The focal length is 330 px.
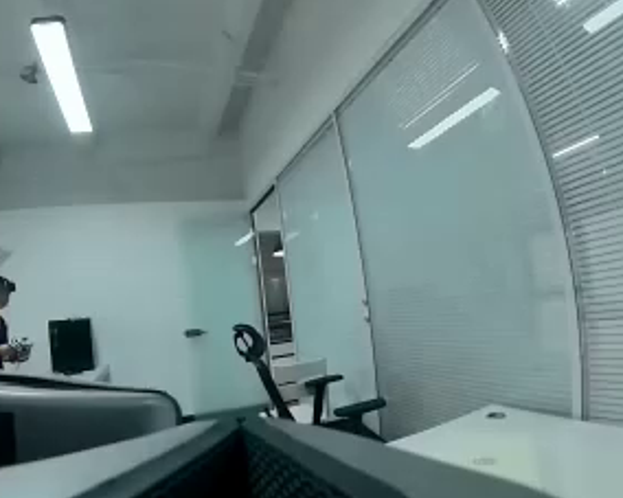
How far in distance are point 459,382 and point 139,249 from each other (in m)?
2.96

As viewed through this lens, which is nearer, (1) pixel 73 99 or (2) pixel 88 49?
(1) pixel 73 99

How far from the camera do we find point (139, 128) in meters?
3.21

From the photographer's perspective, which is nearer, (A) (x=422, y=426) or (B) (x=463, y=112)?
(B) (x=463, y=112)

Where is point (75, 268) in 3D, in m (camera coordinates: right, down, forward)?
(-2.277, 0.203, 2.710)

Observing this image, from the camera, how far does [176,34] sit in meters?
2.18

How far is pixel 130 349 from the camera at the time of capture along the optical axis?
2806 millimetres

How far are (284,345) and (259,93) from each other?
2.59 metres

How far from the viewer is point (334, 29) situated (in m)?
1.86

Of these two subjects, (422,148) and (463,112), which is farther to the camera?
(422,148)

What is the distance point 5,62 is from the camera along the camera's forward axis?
5.553ft

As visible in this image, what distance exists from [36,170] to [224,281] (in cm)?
239.1

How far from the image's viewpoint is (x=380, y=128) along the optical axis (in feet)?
5.47

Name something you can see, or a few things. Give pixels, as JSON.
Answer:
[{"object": "white table", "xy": [575, 470]}]

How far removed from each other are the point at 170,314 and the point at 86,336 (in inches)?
33.76

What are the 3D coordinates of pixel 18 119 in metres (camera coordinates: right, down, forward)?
(-2.776, -1.282, 2.305)

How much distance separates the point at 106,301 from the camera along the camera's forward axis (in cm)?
278.8

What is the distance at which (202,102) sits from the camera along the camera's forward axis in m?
3.12
